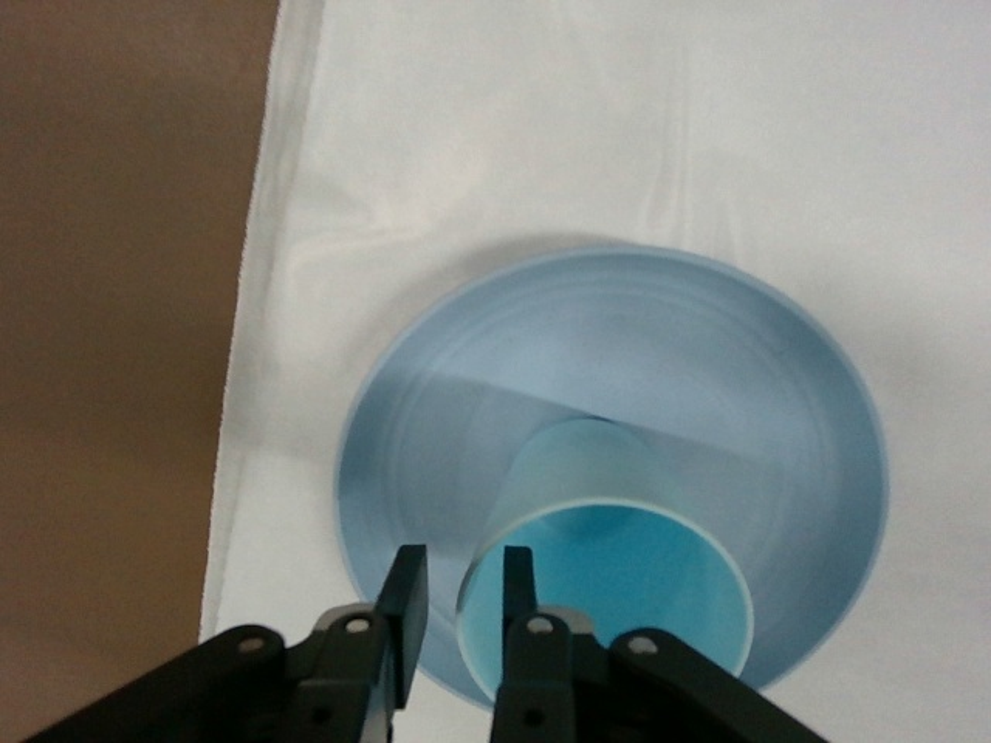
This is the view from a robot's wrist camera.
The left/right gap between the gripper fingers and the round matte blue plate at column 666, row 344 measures 3 inches to the right.
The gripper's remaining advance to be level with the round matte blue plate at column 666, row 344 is 2 inches.
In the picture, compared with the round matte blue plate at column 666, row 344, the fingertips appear lower.
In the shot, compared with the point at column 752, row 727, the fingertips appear higher.
